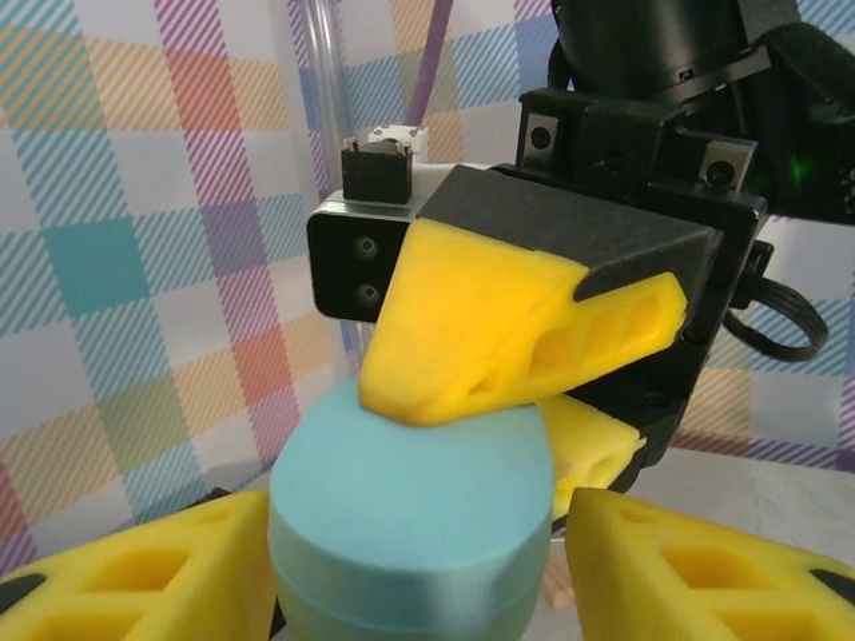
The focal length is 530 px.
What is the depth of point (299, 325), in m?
0.78
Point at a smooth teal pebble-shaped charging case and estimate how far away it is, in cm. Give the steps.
Position in the image: (410, 533)
Opposite edges: (271, 509), (551, 509)
Apparent span = 551 - 271 = 280 px
True span ≈ 3.8 cm
Depth = focal length · true span / apparent span = 530 · 3.8 / 280 = 7.2 cm
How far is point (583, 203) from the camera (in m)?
0.10
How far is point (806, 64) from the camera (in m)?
0.17
